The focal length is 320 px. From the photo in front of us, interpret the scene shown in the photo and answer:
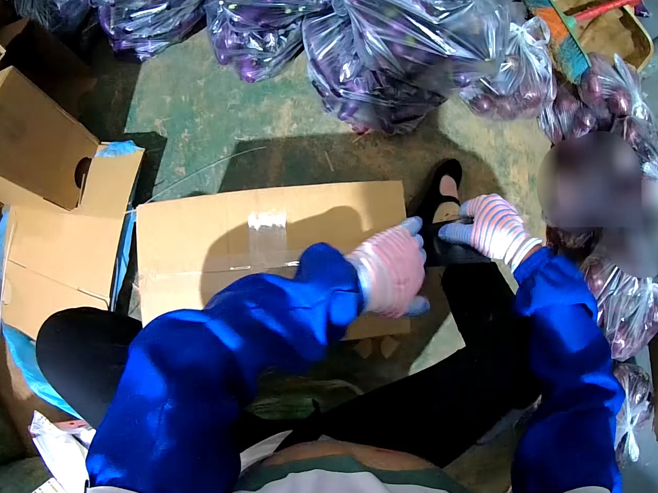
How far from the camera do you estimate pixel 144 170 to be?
664 millimetres

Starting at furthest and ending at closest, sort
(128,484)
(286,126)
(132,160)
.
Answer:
1. (286,126)
2. (132,160)
3. (128,484)

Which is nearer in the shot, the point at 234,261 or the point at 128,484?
the point at 128,484

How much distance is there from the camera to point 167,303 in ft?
1.18

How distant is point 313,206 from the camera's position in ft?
1.25

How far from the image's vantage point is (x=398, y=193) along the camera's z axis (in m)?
0.39

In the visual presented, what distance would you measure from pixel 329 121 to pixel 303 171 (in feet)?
0.45

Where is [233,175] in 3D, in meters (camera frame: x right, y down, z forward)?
(-0.214, -0.164, 0.692)

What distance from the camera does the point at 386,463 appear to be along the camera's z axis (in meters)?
0.21

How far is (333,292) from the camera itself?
0.849 feet

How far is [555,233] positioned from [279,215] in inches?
30.46

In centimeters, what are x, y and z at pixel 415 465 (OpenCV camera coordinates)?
(7.8, 17.8, 21.2)

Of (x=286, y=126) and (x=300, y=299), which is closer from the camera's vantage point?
(x=300, y=299)

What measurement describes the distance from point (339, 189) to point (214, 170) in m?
0.42

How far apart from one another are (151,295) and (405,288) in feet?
1.01

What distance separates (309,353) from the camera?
25.7 cm

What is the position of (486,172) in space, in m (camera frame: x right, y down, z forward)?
(0.407, -0.189, 0.732)

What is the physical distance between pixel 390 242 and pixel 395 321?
9.6cm

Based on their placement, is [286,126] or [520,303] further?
[286,126]

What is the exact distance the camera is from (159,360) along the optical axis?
0.631 feet

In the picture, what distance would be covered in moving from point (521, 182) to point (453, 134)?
23.3 centimetres

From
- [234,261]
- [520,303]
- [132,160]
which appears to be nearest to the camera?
[520,303]

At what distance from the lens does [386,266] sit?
0.34 m
